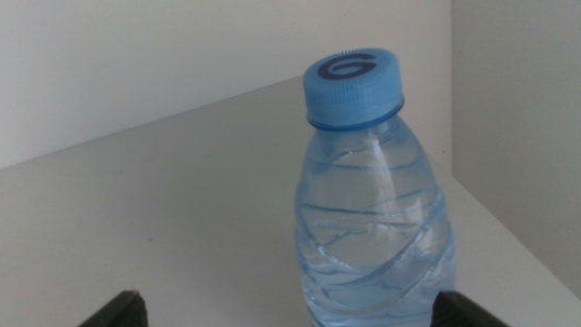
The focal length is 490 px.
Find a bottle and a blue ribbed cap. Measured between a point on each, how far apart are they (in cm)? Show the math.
Bottle: pixel (374, 230), depth ~ 17.0 cm
Blue ribbed cap: pixel (353, 84), depth ~ 15.0 cm
Difference in the image plane ~ 4.8 cm
Depth difference = 17.0 - 15.0 = 2.0 cm
Total distance = sqrt(difference in the image plane**2 + depth difference**2) = sqrt(4.8**2 + 2.0**2) = 5.2 cm
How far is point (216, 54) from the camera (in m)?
0.55
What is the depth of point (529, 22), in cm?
46.7
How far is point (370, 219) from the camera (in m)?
0.17
